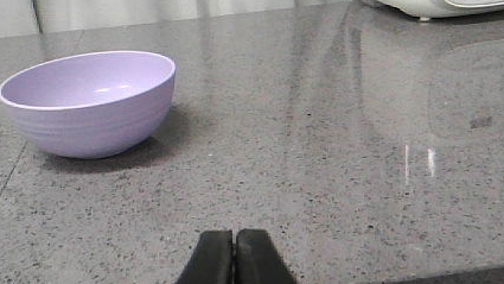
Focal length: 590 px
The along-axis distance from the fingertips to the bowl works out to 27.4 centimetres.
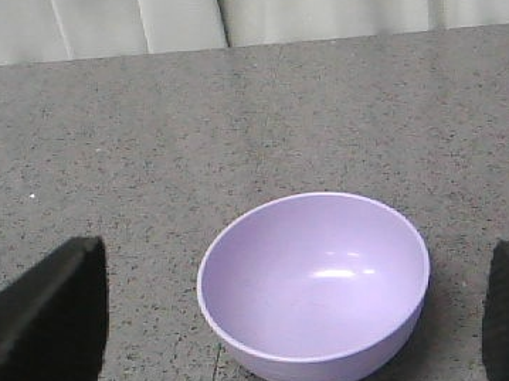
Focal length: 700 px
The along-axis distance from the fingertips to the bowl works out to 28.1 centimetres.
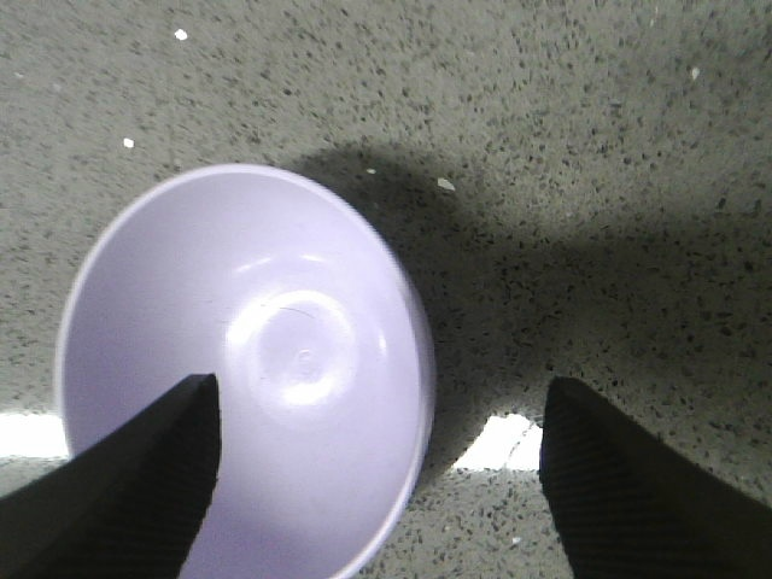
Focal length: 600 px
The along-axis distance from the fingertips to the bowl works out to 10.0 centimetres.
